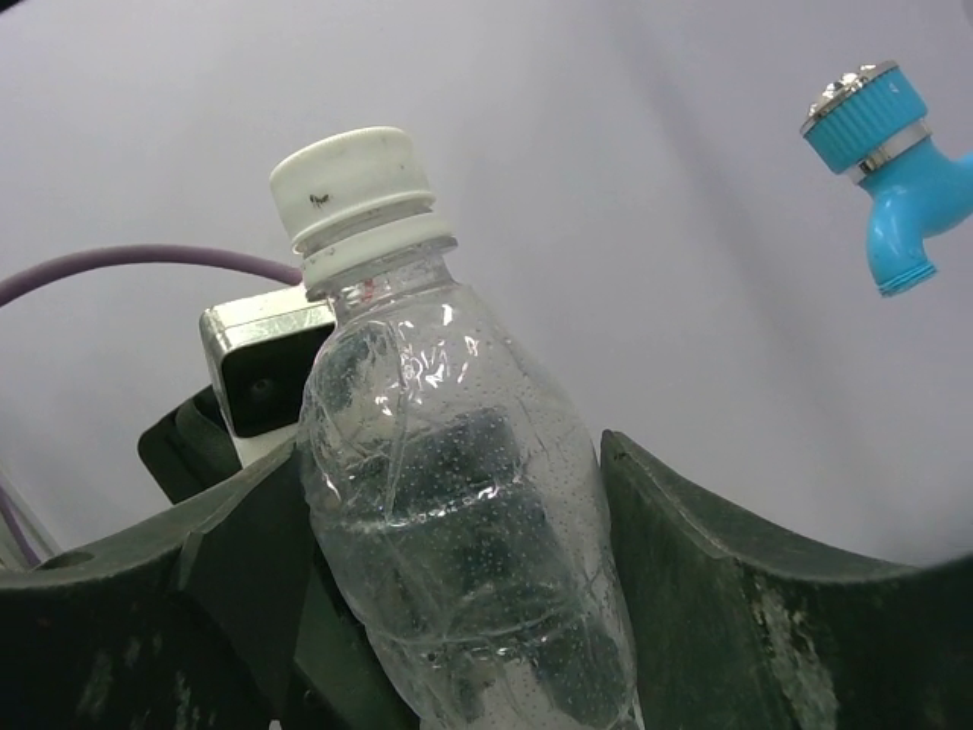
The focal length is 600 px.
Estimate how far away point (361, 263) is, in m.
0.118
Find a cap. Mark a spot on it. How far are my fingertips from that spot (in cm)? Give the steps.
Where the fingertips would meet: pixel (467, 447), depth ≈ 14.9 cm
Cap: pixel (867, 117), depth ≈ 22.0 cm
Forward = object depth - fingertip depth = 22.0 - 14.9 = 7.1 cm
Right of the fingertips ≈ 14.7 cm
Down from the fingertips ≈ -11.4 cm
Straight-line distance = √(forward² + right² + down²) = √(7.1² + 14.7² + (-11.4)²) = 19.9 cm
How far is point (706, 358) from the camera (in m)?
0.592
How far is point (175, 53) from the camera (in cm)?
52.2
